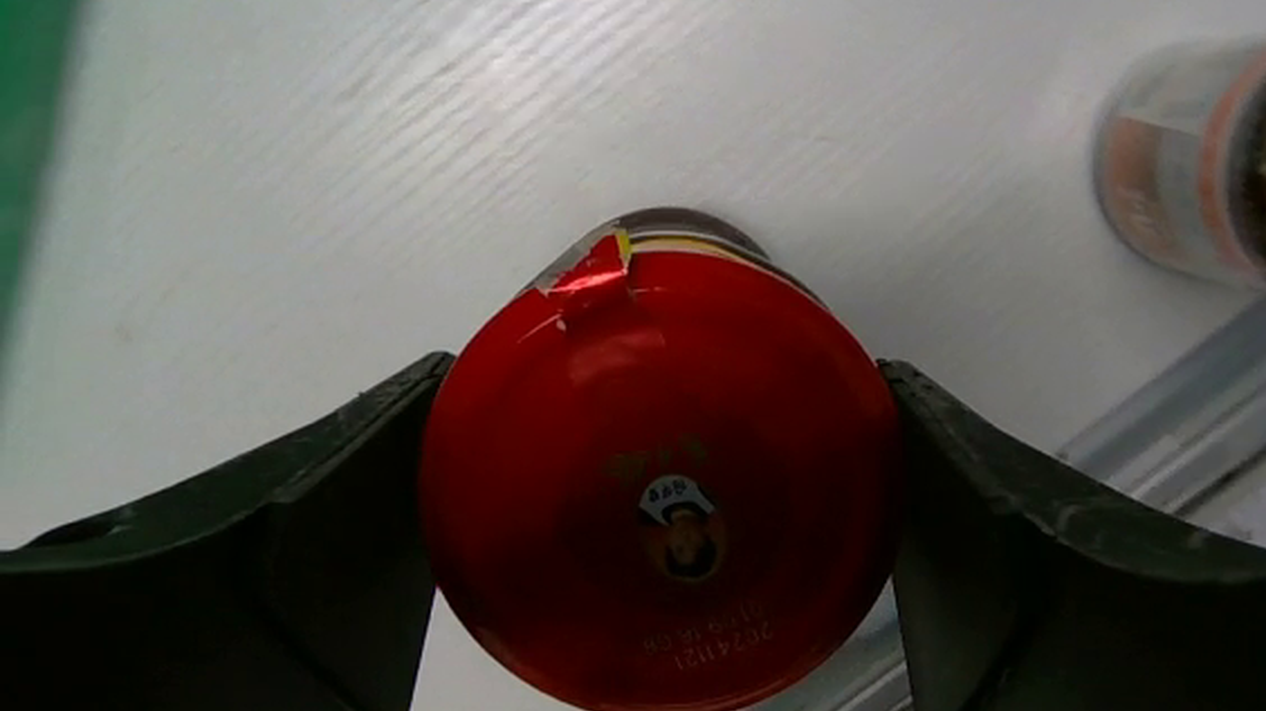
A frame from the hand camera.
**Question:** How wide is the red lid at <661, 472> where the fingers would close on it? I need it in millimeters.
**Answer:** approx. 62 mm

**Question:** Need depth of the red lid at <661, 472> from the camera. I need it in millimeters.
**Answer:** approx. 111 mm

